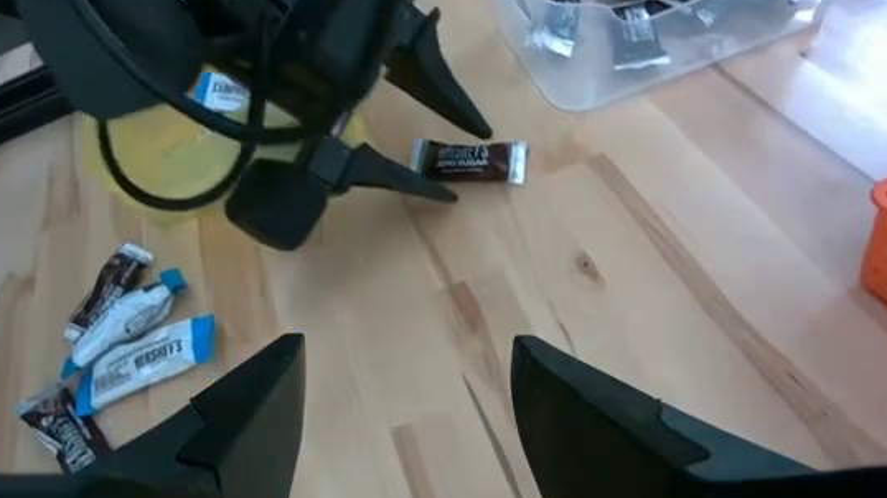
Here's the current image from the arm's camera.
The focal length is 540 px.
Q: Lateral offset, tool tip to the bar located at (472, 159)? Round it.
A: 0.05m right, approximately.
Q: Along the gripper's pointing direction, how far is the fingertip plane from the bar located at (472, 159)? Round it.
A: 0.24m along the approach axis.
